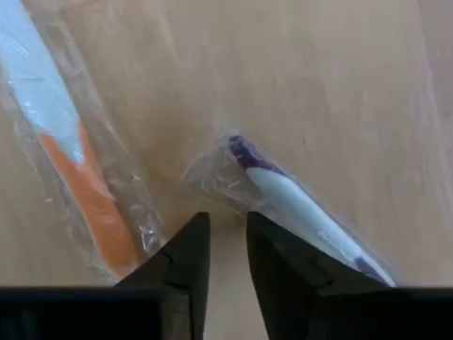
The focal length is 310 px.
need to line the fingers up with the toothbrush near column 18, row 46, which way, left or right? left
